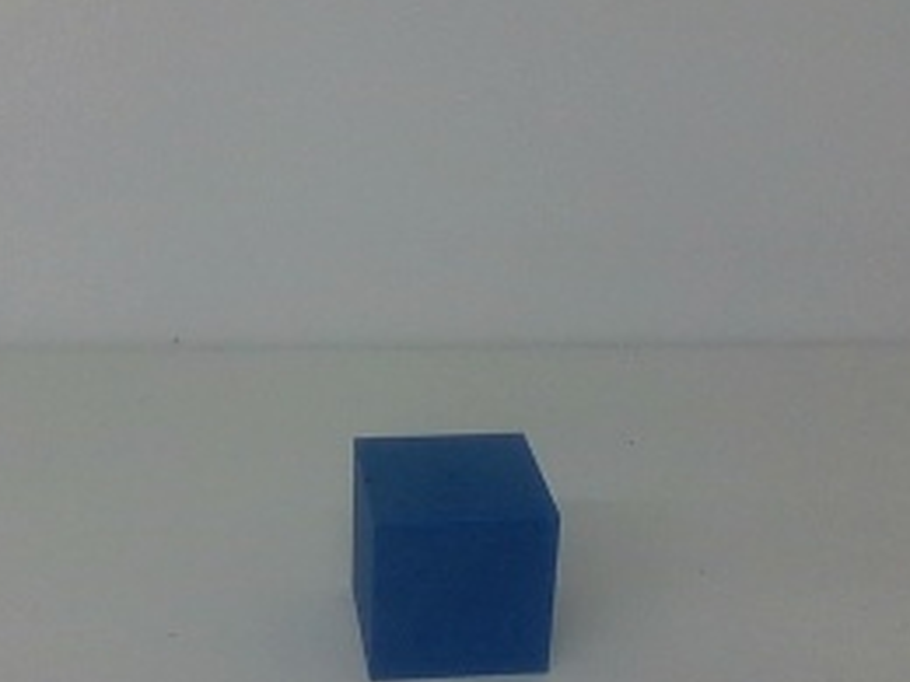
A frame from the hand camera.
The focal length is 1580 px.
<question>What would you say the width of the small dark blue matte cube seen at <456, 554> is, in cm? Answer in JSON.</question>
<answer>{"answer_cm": 5.4}</answer>
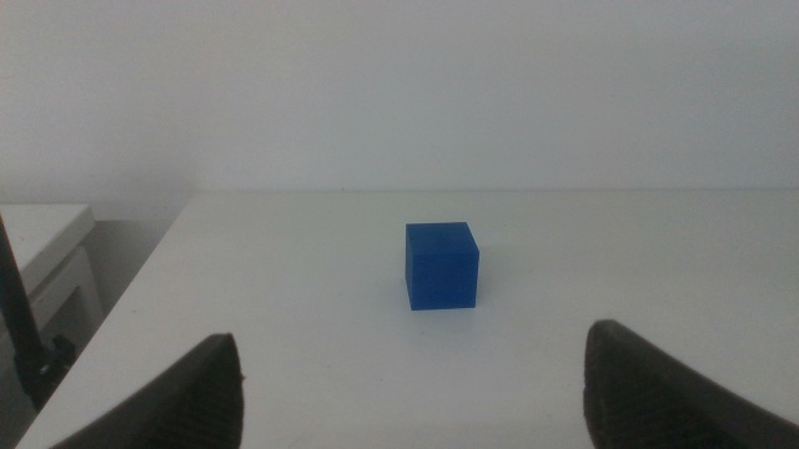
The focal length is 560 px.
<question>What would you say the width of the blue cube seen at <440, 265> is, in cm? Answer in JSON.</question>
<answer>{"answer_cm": 5.4}</answer>
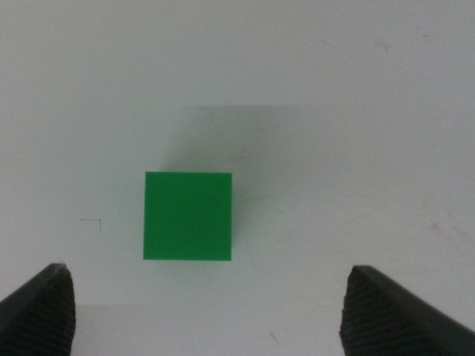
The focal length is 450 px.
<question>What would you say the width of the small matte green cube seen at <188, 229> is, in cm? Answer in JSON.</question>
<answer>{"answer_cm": 4.9}</answer>
